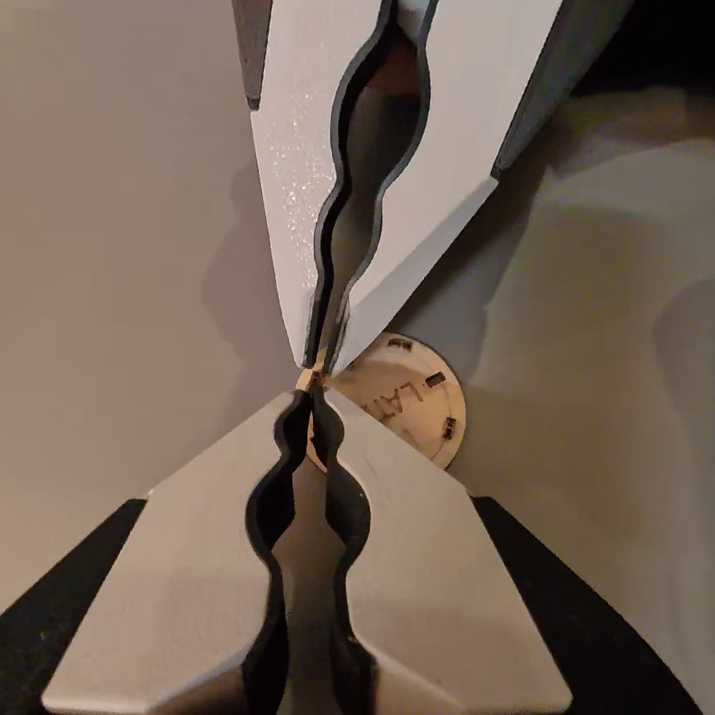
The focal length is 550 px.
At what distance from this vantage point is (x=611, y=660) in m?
0.066

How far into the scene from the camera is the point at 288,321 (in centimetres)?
15.4

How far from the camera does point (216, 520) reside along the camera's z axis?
87mm

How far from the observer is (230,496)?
3.65 inches

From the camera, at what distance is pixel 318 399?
5.14 inches

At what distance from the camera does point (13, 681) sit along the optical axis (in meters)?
0.057

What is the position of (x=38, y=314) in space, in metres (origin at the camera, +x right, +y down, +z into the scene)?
(-0.102, -0.011, 0.173)

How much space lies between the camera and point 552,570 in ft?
0.265

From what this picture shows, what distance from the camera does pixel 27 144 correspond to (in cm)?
20.4

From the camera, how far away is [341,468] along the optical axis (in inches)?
4.04
